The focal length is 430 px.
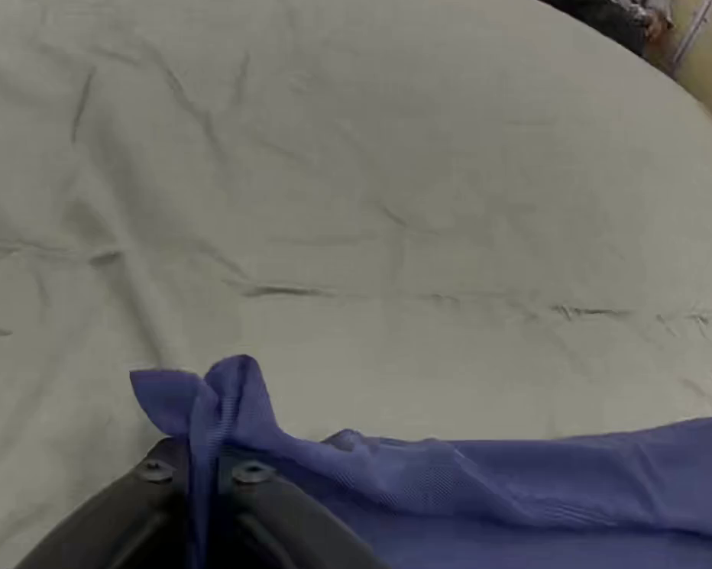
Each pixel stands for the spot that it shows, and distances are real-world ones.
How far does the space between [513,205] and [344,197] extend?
113 millimetres

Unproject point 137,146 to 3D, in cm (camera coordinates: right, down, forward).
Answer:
(-10.0, -6.6, 17.9)

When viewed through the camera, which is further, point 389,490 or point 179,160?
point 179,160

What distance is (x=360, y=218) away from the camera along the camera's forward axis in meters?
0.202

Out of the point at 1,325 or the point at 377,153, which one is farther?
the point at 377,153

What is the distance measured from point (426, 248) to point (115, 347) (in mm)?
142

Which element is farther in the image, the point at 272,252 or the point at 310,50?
the point at 310,50

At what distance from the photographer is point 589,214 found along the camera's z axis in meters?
0.289

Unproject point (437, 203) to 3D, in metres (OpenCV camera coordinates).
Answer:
(0.044, -0.041, 0.228)

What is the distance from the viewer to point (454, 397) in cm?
16.9

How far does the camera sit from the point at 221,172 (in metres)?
0.187

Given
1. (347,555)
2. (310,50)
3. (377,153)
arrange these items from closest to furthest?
(347,555)
(377,153)
(310,50)

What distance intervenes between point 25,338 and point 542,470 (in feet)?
0.655

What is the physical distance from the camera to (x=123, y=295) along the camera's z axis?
13.9 centimetres

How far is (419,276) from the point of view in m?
0.195

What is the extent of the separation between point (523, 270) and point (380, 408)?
11.7cm

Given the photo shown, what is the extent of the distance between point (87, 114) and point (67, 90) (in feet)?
0.094

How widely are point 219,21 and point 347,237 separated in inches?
8.49

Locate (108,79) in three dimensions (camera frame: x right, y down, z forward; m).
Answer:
(-0.135, -0.119, 0.199)

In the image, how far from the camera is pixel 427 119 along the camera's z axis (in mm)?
277

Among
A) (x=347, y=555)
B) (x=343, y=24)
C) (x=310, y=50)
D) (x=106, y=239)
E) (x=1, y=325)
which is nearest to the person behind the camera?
(x=347, y=555)

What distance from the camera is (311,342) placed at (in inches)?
6.24

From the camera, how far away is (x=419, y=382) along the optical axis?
6.56 inches
